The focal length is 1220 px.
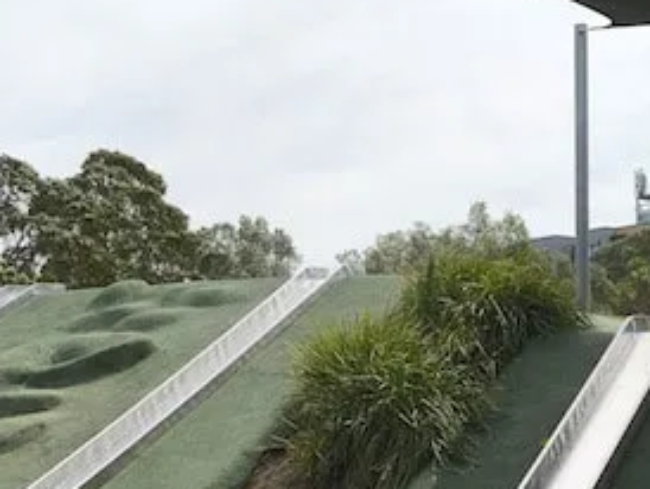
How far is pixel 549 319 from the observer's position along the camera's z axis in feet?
34.1

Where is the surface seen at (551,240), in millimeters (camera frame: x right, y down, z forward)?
(10337, -156, 55349)

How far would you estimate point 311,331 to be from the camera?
12308 millimetres

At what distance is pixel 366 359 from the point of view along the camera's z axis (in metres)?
9.04

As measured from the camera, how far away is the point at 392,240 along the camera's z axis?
113ft

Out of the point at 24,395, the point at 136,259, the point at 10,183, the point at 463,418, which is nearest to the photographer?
the point at 463,418

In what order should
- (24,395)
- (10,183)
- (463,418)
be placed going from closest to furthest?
(463,418)
(24,395)
(10,183)

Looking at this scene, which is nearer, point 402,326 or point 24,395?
point 402,326

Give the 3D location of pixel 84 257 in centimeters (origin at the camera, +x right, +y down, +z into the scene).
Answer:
(-551, 34, 2856)

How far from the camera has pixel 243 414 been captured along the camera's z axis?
34.2 feet

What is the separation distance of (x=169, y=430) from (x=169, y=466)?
0.87 metres

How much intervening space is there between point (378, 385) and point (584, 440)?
156 centimetres

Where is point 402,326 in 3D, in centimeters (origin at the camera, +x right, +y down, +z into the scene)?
(61, 65, 960)

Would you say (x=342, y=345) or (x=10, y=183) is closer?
(x=342, y=345)

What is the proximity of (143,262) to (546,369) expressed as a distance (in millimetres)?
20358

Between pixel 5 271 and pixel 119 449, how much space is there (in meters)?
16.4

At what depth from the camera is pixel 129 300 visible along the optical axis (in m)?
14.6

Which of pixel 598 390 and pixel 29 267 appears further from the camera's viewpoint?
pixel 29 267

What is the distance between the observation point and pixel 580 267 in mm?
12878

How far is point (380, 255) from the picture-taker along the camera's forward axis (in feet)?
109

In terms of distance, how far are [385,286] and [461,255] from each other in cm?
317

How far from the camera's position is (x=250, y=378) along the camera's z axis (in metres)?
11.4

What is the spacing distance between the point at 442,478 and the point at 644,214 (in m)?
39.9
